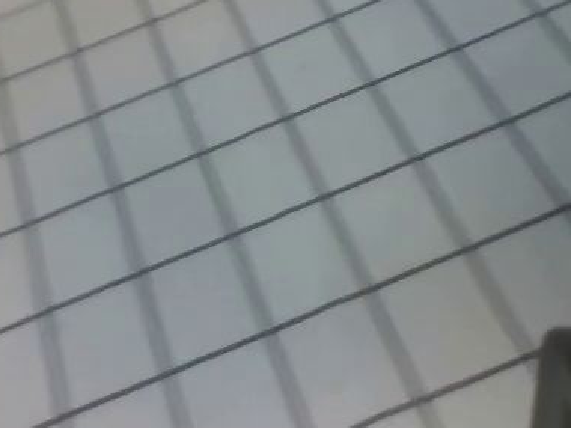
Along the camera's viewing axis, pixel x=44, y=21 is 0.468 m out.
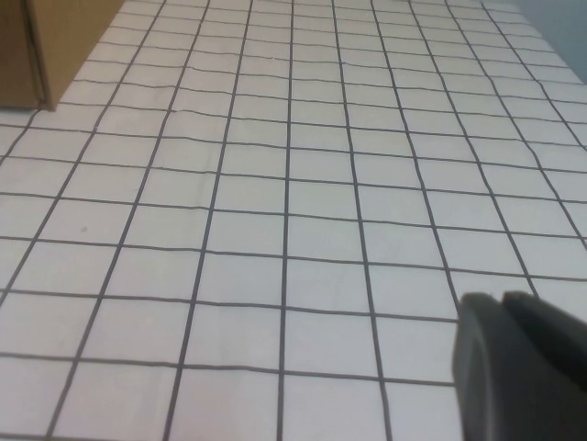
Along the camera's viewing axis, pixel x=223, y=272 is 0.306 m out.
